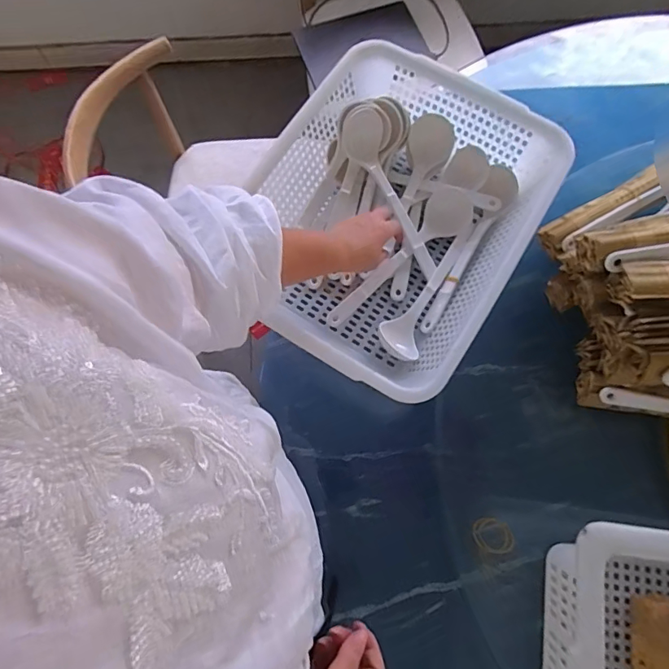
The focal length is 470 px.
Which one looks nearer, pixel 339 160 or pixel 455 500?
pixel 455 500

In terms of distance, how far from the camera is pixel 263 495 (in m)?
0.272

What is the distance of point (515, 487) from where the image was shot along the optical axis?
617mm

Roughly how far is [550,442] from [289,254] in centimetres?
43.4

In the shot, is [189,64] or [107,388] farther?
[189,64]

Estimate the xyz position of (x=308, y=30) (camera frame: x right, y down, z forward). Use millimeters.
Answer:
(-71, -841, 1292)

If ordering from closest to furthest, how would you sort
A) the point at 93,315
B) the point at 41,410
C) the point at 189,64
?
the point at 41,410, the point at 93,315, the point at 189,64

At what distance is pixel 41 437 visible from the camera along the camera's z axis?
6.84 inches

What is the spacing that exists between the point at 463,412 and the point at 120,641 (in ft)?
1.756

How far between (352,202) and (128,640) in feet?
2.015

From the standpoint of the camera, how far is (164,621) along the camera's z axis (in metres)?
0.199

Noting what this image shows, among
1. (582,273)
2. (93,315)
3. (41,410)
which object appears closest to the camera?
(41,410)

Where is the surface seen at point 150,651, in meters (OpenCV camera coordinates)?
(-0.075, 0.130, 0.191)

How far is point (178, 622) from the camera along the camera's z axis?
0.670 feet

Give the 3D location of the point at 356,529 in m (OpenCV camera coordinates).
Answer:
(0.029, 0.255, 0.610)

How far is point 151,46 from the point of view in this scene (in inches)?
35.42

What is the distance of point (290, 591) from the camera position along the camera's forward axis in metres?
0.320

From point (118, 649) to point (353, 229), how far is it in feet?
1.573

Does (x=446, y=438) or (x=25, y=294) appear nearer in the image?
(x=25, y=294)

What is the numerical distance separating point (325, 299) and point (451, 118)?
325mm

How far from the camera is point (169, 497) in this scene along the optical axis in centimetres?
21.3

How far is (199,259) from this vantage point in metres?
0.355

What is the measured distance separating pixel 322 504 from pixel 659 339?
1.434 feet
